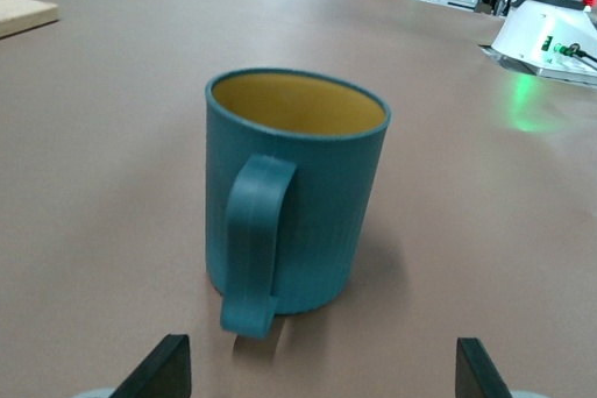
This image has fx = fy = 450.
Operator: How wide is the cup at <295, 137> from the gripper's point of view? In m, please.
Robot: Close to 0.072 m.
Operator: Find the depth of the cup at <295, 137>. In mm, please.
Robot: Around 166 mm.
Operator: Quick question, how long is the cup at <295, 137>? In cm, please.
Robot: About 12.0 cm.
